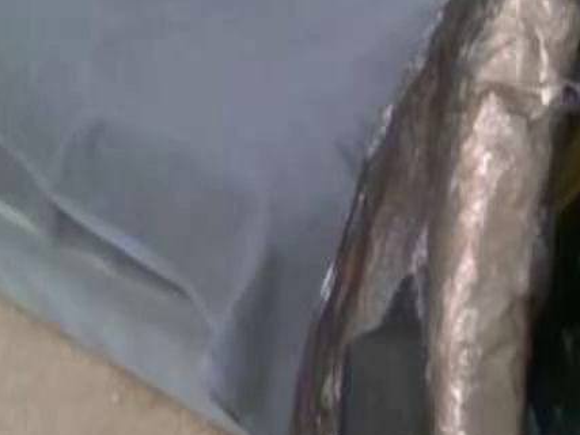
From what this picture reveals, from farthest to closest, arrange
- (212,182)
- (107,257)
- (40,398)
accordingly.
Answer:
(40,398) > (107,257) > (212,182)

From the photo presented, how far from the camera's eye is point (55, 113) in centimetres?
53.3

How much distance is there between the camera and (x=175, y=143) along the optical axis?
0.474 meters

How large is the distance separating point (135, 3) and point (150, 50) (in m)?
0.078

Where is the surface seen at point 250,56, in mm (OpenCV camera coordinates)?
(-28, -92, 537)

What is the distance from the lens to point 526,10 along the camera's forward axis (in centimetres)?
11.6

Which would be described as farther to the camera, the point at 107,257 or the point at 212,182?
the point at 107,257

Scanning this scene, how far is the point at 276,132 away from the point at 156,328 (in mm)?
258

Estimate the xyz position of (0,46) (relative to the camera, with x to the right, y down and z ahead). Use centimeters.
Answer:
(-23.1, -10.2, 59.2)

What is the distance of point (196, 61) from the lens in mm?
539

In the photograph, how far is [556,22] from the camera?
0.114 m

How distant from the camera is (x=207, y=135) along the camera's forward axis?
472 mm

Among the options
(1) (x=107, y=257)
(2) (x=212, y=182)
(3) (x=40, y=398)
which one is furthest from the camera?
(3) (x=40, y=398)

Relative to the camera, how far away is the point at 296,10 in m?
0.581

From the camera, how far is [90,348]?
0.812 m

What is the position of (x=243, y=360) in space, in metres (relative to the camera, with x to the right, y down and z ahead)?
(-0.029, 0.071, 0.450)

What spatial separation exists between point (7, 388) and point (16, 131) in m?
0.329

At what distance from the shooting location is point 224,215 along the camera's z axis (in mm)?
451

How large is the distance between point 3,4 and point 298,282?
1.202 feet

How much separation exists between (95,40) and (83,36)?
0.043 ft

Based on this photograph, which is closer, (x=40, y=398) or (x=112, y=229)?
(x=112, y=229)

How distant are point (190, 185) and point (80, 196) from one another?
4.07 inches
